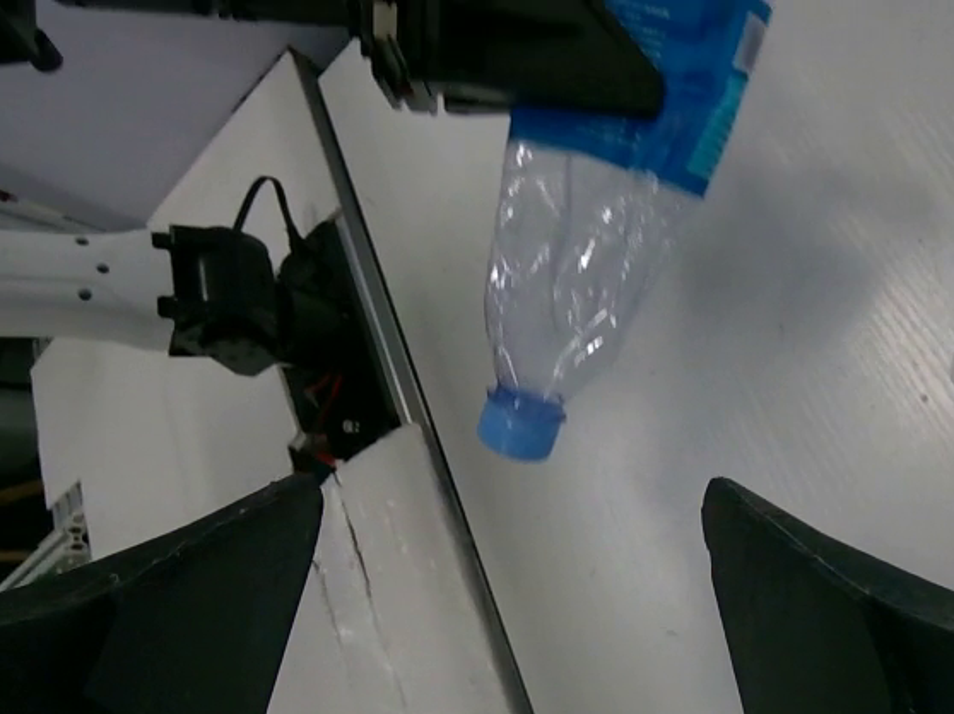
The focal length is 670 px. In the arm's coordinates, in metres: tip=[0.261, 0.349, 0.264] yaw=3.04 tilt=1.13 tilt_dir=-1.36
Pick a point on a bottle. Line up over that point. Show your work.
Bottle: pixel (597, 188)
Spot straight below the gripper: (782, 508)
Gap right in the picture ≈ -0.018 m
Gap up in the picture ≈ 0.111 m
Picture right, in the arm's axes = (cos(yaw), sin(yaw)) = (cos(3.04), sin(3.04)) = (-0.995, 0.101)
Picture up, in the arm's axes = (-sin(yaw), cos(yaw)) = (-0.101, -0.995)
Move = gap right * picture right + gap up * picture up = -0.018 * (-0.995, 0.101) + 0.111 * (-0.101, -0.995) = (0.007, -0.112) m
Goal = tip + move = (0.261, 0.349) + (0.007, -0.112) = (0.268, 0.237) m
Length of the move = sqrt(0.007^2 + (-0.112)^2) = 0.112 m
Lined up already (within 0.02 m)? 0.112 >= 0.02, so no
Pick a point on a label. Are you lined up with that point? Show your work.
Label: pixel (703, 43)
Spot straight below the gripper: (782, 508)
Gap right in the picture ≈ 0.024 m (measured in the arm's xy plane; from this camera angle, the point appears left of the landing spot)
Gap up in the picture ≈ 0.149 m
Picture right, in the arm's axes = (cos(yaw), sin(yaw)) = (cos(3.04), sin(3.04)) = (-0.995, 0.101)
Picture up, in the arm's axes = (-sin(yaw), cos(yaw)) = (-0.101, -0.995)
Move = gap right * picture right + gap up * picture up = 0.024 * (-0.995, 0.101) + 0.149 * (-0.101, -0.995) = (-0.039, -0.146) m
Goal = tip + move = (0.261, 0.349) + (-0.039, -0.146) = (0.222, 0.203) m
Length of the move = sqrt((-0.039)^2 + (-0.146)^2) = 0.151 m
Lined up (within 0.02 m)? 0.151 >= 0.02, so no
